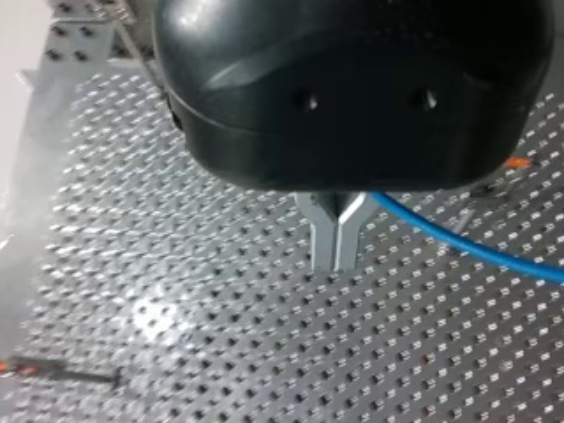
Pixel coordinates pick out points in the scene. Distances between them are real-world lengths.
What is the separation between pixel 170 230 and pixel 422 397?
259mm

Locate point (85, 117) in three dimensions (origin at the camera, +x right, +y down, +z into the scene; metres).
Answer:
(-0.194, -0.093, 0.540)

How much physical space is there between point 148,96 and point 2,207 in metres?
0.17

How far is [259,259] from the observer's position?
1.545 ft

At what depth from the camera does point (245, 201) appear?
19.28 inches

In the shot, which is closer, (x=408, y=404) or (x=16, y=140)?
(x=408, y=404)

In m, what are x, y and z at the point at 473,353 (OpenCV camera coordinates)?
(0.155, 0.115, 0.428)

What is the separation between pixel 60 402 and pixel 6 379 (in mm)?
54

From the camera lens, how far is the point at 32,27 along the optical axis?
0.61 meters

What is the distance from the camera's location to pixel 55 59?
0.57 m

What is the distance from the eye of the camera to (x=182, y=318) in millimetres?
461

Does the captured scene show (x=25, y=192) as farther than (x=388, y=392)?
Yes

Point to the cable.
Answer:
[497, 256]

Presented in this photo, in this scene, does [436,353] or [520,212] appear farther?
[520,212]

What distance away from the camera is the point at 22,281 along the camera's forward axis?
485mm

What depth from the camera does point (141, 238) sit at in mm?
488

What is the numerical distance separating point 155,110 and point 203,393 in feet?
0.90

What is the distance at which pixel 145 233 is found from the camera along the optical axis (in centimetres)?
48.9
